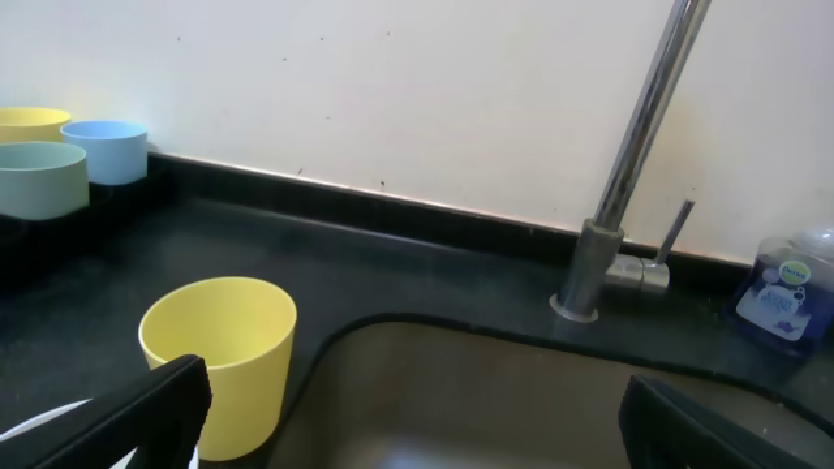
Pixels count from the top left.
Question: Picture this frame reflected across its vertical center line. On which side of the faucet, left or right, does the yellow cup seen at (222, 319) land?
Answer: right

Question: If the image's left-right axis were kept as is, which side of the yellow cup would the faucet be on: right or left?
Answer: right

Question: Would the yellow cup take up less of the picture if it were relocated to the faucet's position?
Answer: yes

